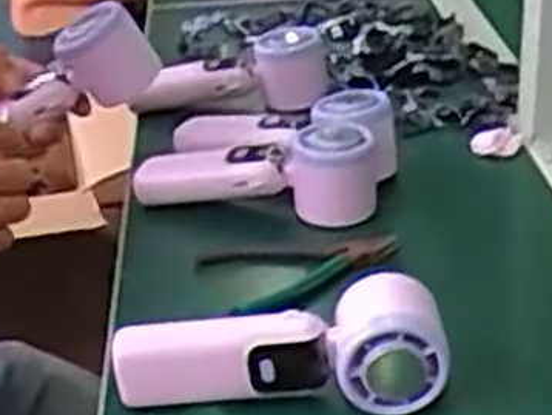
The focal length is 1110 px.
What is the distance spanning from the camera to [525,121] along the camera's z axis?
2.781 ft

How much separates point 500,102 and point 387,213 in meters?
0.199

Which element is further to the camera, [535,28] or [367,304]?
[535,28]

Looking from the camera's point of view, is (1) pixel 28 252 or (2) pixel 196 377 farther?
(1) pixel 28 252

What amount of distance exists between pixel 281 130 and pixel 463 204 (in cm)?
14.1

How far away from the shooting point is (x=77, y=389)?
3.174 feet

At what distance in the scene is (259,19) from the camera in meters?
1.163

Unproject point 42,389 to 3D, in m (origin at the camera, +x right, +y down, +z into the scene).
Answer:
(-0.195, 0.153, 0.946)

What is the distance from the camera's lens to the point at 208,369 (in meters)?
0.564

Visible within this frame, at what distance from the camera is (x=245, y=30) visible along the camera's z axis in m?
1.096

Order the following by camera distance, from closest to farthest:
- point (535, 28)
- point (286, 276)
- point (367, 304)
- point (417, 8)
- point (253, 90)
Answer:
point (367, 304) → point (286, 276) → point (535, 28) → point (253, 90) → point (417, 8)

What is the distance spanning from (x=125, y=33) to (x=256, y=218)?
0.153 metres

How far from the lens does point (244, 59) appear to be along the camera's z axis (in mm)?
930

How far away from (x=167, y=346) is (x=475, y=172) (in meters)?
0.334

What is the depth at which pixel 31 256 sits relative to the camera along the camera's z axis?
1.136 m

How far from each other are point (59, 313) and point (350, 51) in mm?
408

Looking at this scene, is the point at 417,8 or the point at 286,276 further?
the point at 417,8

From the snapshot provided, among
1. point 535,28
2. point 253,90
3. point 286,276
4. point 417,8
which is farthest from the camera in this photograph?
point 417,8

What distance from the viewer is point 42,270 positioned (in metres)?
1.143

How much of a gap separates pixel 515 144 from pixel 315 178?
18.4 centimetres

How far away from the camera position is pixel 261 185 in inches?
29.83

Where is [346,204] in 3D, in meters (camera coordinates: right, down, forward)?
(0.048, -0.002, 0.756)

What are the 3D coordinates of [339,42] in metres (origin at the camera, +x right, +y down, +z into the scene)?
(0.059, -0.151, 1.033)
